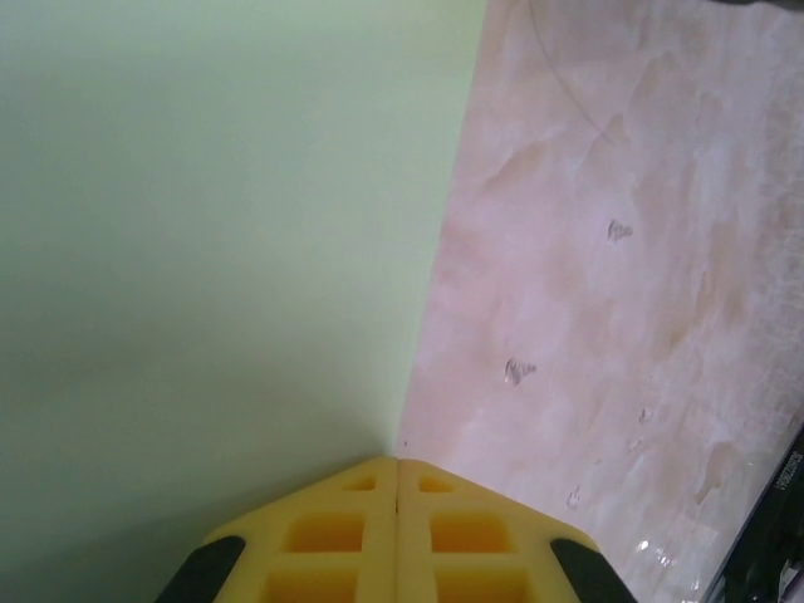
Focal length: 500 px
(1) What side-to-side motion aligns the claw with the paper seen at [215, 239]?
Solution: Left 1 in.
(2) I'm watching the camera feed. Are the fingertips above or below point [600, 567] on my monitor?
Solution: Above.
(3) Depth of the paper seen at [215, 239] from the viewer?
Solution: 3 in.
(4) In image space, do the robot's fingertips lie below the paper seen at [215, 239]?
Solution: Yes.
